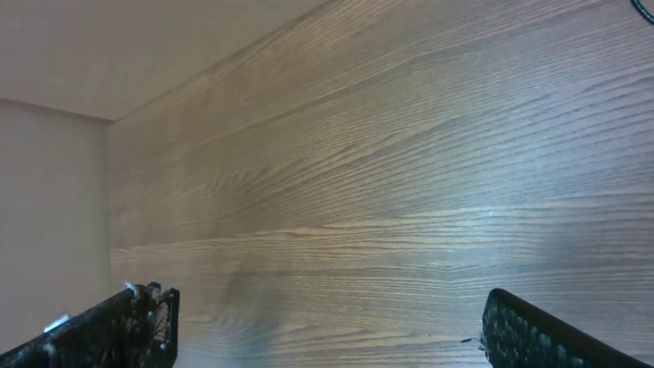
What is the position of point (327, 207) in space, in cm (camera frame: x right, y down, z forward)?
(0.6, 4.1, 55.0)

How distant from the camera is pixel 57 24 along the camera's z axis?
1.843 ft

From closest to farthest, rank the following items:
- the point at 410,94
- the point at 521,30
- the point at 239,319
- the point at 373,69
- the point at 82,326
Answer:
the point at 82,326 → the point at 521,30 → the point at 410,94 → the point at 373,69 → the point at 239,319

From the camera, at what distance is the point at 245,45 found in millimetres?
677

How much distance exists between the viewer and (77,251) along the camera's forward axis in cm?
92.6

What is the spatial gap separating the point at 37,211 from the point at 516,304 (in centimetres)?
112.7

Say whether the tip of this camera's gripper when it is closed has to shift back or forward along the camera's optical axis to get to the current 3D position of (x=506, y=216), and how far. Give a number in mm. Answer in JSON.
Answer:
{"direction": "forward", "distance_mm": 307}

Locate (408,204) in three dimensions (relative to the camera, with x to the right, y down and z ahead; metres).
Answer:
(0.120, 0.032, 0.473)

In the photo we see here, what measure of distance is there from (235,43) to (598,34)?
0.581 m

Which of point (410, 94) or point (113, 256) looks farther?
point (113, 256)

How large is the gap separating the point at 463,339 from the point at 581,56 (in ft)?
1.196

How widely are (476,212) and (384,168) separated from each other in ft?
0.462

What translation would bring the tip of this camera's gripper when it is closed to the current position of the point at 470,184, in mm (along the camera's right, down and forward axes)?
(190, -32, 332)

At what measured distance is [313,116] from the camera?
0.576 metres

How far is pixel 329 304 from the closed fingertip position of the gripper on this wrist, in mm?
473

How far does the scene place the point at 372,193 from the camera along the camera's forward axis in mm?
505

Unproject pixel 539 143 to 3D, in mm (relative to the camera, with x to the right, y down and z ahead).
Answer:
(253, -45, 387)

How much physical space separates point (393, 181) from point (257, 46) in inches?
15.76

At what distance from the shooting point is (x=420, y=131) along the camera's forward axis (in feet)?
1.533

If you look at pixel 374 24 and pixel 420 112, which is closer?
pixel 420 112

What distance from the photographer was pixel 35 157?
0.877 m

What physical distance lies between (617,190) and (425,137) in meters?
0.217

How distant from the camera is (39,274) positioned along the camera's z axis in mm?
854

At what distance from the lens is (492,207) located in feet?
1.350

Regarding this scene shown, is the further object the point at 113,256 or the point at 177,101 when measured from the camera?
the point at 113,256

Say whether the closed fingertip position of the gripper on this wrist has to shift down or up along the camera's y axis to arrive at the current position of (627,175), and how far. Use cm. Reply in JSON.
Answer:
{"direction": "up", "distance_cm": 4.2}

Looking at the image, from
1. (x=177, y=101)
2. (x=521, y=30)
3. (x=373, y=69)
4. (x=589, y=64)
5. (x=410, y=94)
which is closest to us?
(x=589, y=64)
